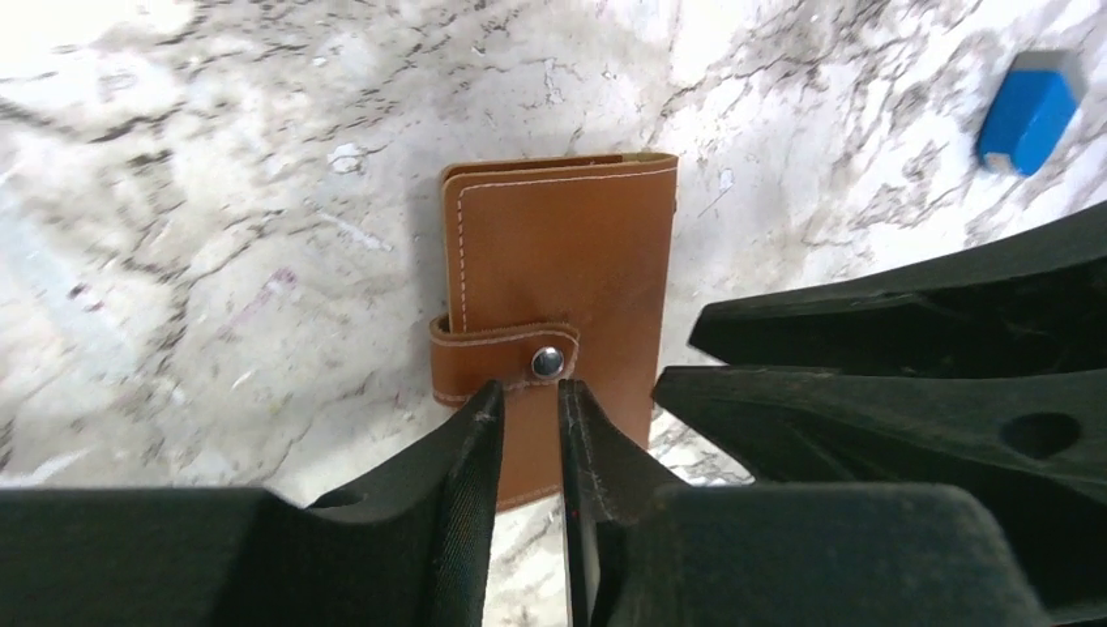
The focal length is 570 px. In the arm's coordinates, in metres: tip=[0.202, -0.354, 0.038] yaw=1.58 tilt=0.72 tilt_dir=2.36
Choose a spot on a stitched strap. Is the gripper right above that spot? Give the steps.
Stitched strap: at (482, 355)
Where the gripper would land: (511, 374)
Gap right in the picture ≈ -0.008 m
Gap up in the picture ≈ 0.007 m
Picture right, in the arm's axes = (cos(yaw), sin(yaw)) = (cos(1.58), sin(1.58)) = (-0.009, 1.000)
Picture up, in the arm's axes = (-sin(yaw), cos(yaw)) = (-1.000, -0.009)
Move = gap right × picture right + gap up × picture up = -0.008 × (-0.009, 1.000) + 0.007 × (-1.000, -0.009) = (-0.007, -0.008) m
Goal = tip + move = (0.202, -0.354) + (-0.007, -0.008) = (0.195, -0.362) m
Distance to move = √((-0.007)² + (-0.008)²) = 0.011 m
Lined up (within 0.02 m)? 0.011 < 0.02, so yes
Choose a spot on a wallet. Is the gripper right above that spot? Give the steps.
Wallet: at (559, 222)
Where the gripper would land: (511, 374)
Gap right in the picture ≈ 0.016 m
Gap up in the picture ≈ 0.040 m
Picture right, in the arm's axes = (cos(yaw), sin(yaw)) = (cos(1.58), sin(1.58)) = (-0.009, 1.000)
Picture up, in the arm's axes = (-sin(yaw), cos(yaw)) = (-1.000, -0.009)
Move = gap right × picture right + gap up × picture up = 0.016 × (-0.009, 1.000) + 0.040 × (-1.000, -0.009) = (-0.040, 0.016) m
Goal = tip + move = (0.202, -0.354) + (-0.040, 0.016) = (0.162, -0.338) m
Distance to move = √((-0.040)² + 0.016²) = 0.043 m
Lined up (within 0.02 m)? 0.043 ≥ 0.02, so no
